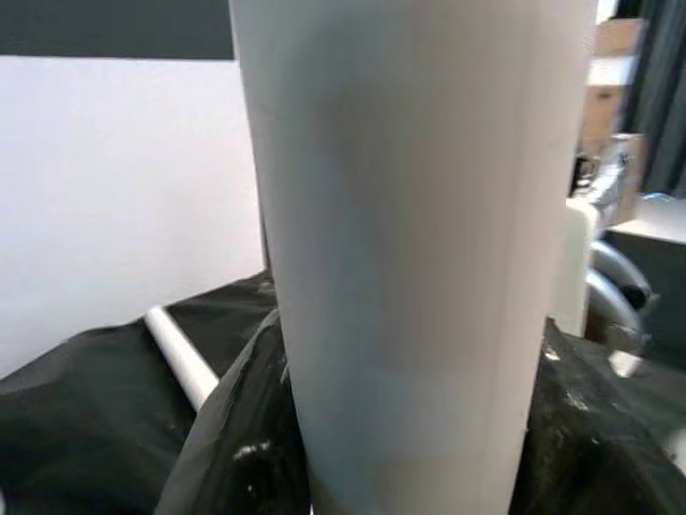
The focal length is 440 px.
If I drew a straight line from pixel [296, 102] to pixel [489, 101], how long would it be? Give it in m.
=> Best guess: 0.021m.
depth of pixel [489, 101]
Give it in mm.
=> 44mm.
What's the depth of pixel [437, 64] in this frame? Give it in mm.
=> Depth: 43mm.
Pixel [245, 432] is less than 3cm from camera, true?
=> No
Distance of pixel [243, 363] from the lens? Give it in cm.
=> Around 7.0cm.
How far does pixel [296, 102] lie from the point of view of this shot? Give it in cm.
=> 5.0cm, roughly.
